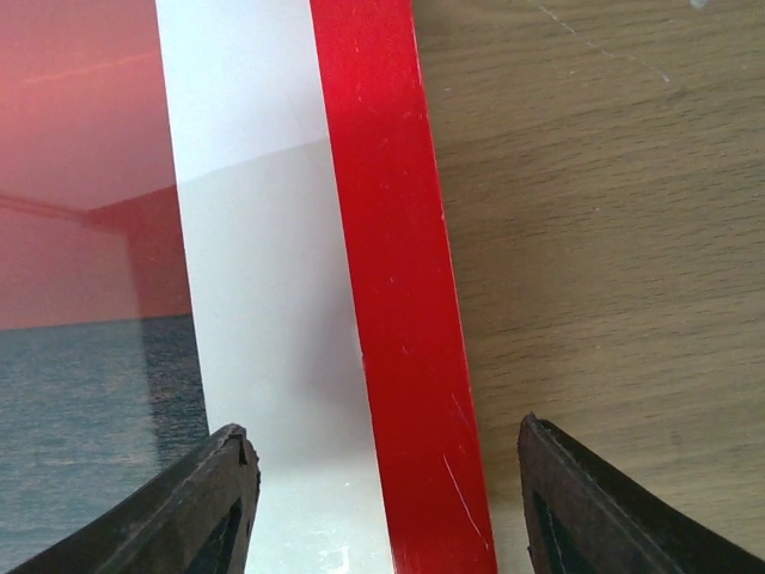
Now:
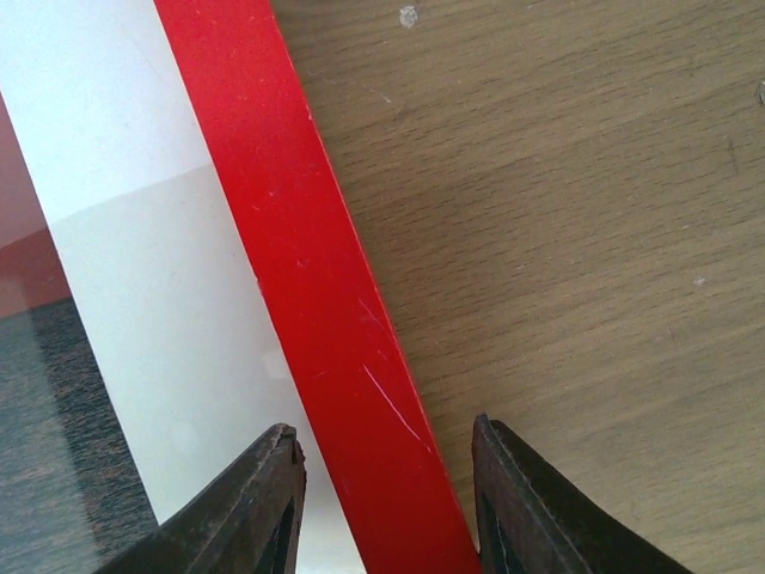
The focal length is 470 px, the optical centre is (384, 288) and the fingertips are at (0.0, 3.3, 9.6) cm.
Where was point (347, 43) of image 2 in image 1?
[631, 19]
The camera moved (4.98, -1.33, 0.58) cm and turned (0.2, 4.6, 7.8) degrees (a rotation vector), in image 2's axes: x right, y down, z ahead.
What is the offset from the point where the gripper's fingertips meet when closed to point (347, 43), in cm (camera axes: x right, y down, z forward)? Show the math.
Match in image 1: (631, 19)
Lens distortion: small
With the camera's turn undone = (631, 19) rotated by (-0.2, -4.6, -7.8) degrees = (548, 3)
Disparity in x = 548 - 347 = 201 px
Pixels from centre = 548 - 384 = 164 px
Depth = (focal length · move right - pixels from centre · move ahead) / disparity = (470 · 4.98 - 164 · 0.58) / 201 = (2340.6 - 95.12) / 201 = 2245.48 / 201 = 11.2 cm
Right of the camera = (x - centre x) · depth / focal length = (347 - 384) · 11.2 / 470 = -0.9 cm
Down from the camera = (y - centre y) · depth / focal length = (43 - 288) · 11.2 / 470 = -5.8 cm
Offset = (right, down, depth) - fingertips = (-0.9, -5.8, 11.2) - (0.0, 3.3, 9.6) = (-0.9, -9.1, 1.6) cm
Would closing now pinch that exact spot? no
